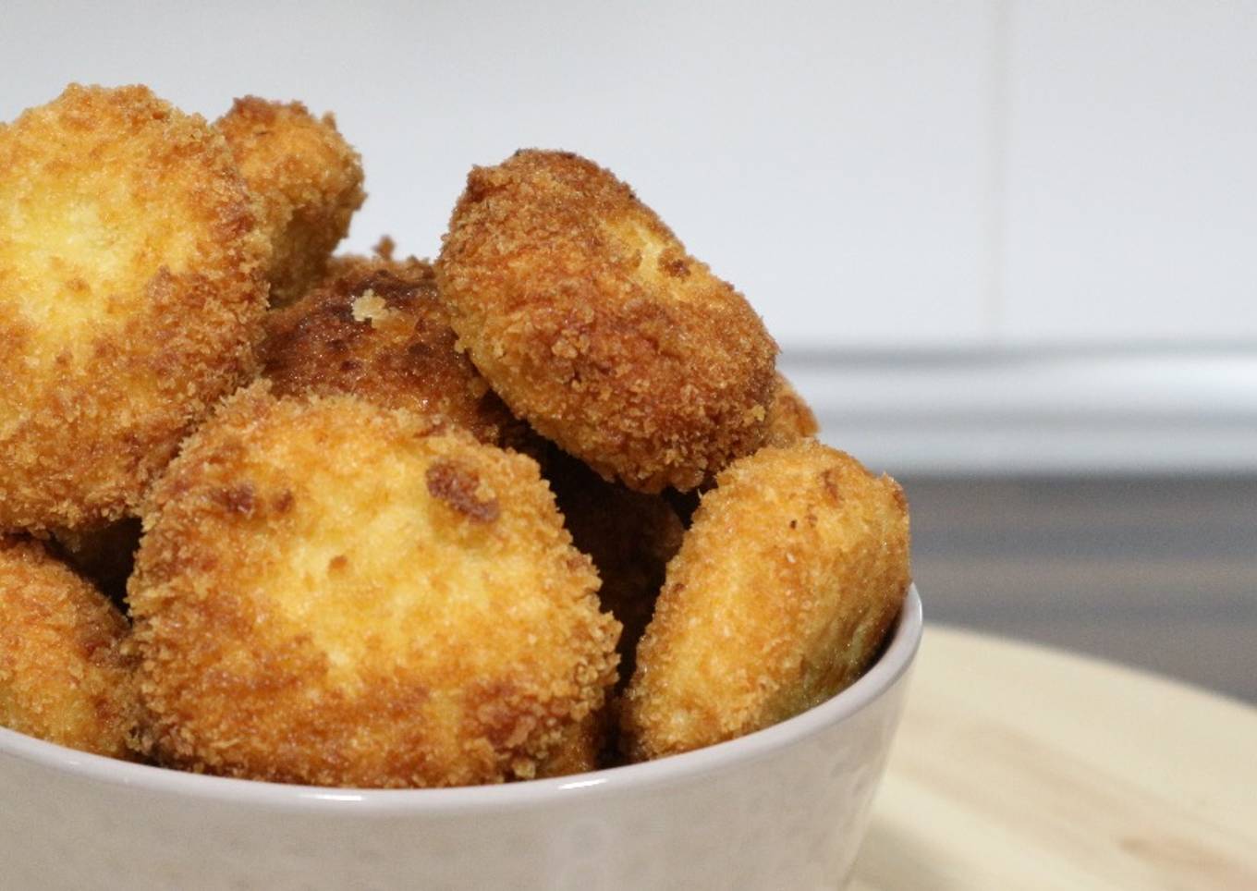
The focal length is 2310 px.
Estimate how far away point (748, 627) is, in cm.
24.2
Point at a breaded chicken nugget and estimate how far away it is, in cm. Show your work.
Pixel: (360, 604)
Edges: (140, 552), (612, 665)
Size in pixels = sqrt((612 - 140)**2 + (665 - 552)**2) = 485 px
True size ~ 4.8 cm
Distance = focal length * true size / size in pixels = 2310 * 4.8 / 485 = 22.9 cm
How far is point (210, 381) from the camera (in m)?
0.25
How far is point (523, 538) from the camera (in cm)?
23.6
